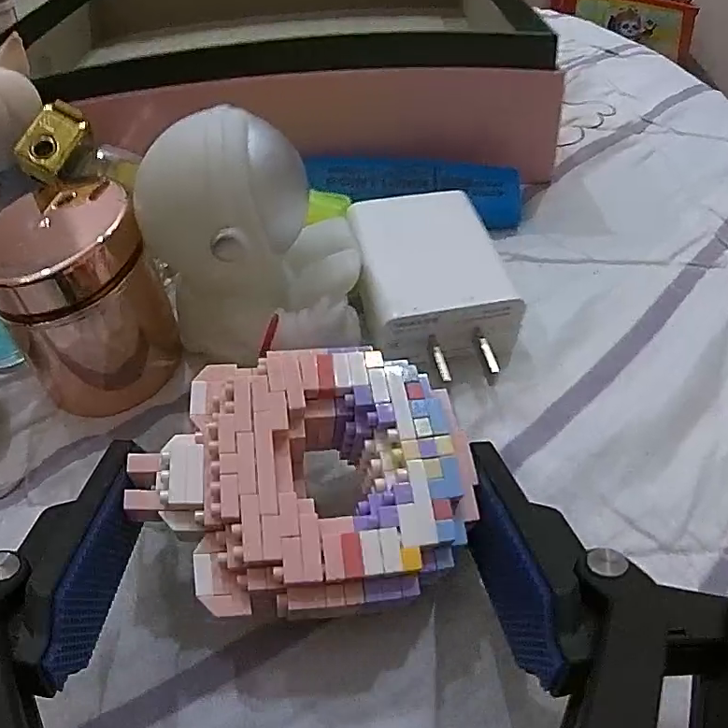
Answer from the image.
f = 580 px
1. hey, in this photo is the white charger on the left or right side of the rose-gold jar?
Right
2. Is the white charger narrow enough to fit between fingers with a 8cm opening? Write 1 for yes and 0 for no.
1
